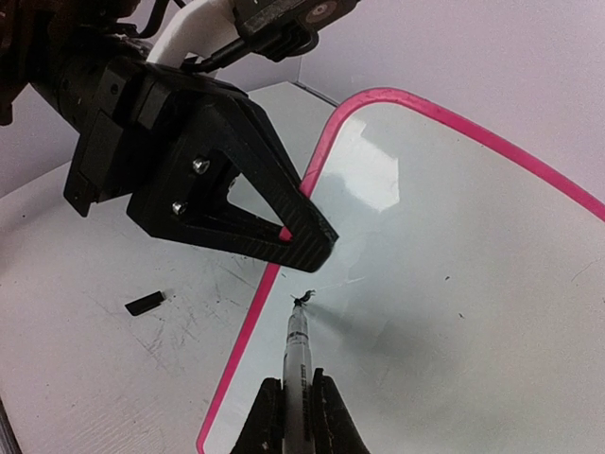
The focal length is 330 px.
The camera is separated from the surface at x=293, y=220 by 0.129 m.
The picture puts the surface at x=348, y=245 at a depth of 0.137 m.
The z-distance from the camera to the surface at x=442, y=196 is 0.119 m.
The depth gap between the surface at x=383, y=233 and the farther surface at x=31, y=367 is 0.111 m.
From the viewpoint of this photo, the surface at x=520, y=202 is 0.107 m away.
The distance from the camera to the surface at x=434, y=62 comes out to 0.479 m.
